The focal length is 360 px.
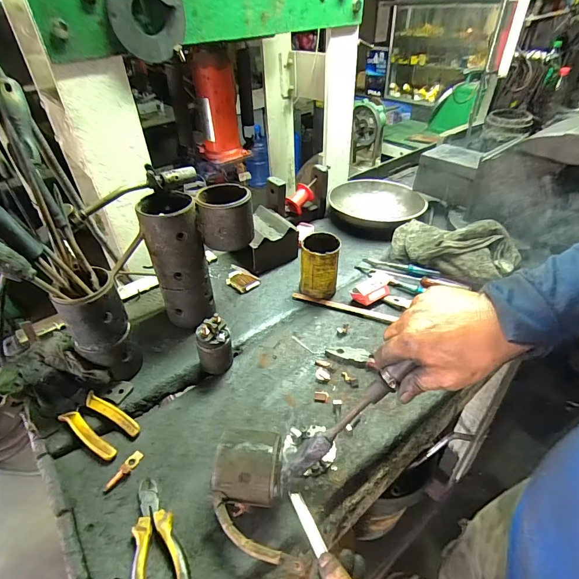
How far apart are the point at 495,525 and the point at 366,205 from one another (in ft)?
2.551

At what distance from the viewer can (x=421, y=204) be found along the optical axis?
969mm

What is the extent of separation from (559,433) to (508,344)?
1344mm

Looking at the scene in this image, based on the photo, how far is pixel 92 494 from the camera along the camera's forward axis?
446mm

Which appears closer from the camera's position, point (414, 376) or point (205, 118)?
point (414, 376)

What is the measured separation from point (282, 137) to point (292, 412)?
107.6cm

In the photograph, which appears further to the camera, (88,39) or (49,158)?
(88,39)

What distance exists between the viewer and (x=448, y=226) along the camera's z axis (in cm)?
99.4

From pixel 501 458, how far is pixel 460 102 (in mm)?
1346

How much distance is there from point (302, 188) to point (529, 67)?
837mm

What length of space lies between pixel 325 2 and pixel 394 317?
0.767 m

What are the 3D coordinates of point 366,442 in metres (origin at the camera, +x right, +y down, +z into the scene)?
(0.107, 0.212, 0.496)

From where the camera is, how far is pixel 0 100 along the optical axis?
0.445 m

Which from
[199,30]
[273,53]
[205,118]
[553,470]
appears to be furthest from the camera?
[273,53]

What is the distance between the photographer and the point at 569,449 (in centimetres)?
28.1

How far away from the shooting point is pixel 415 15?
166.1 centimetres

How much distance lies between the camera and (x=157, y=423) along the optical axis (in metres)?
0.522

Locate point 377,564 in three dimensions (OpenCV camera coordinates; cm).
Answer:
(24.5, 76.9, 99.6)

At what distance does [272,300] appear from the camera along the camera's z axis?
72.1 centimetres

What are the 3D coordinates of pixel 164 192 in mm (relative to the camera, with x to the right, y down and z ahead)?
(-200, -154, 575)

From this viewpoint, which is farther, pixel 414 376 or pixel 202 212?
pixel 202 212

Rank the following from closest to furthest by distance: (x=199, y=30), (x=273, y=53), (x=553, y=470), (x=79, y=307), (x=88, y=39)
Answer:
(x=553, y=470) < (x=79, y=307) < (x=88, y=39) < (x=199, y=30) < (x=273, y=53)

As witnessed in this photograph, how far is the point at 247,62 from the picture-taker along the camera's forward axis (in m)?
1.009
